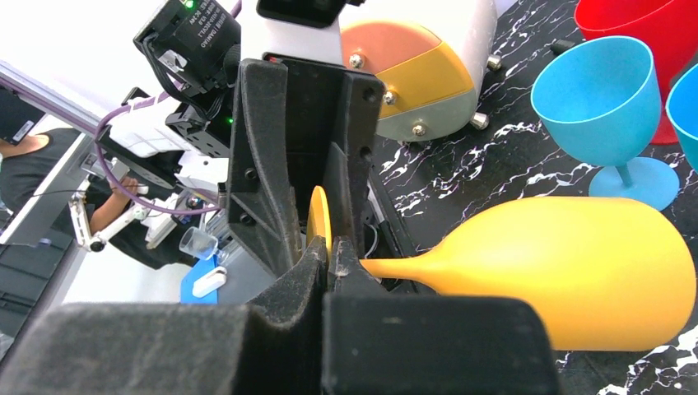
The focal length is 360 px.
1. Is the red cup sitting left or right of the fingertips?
Right
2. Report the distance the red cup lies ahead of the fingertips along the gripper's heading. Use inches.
Roughly 7.5 inches
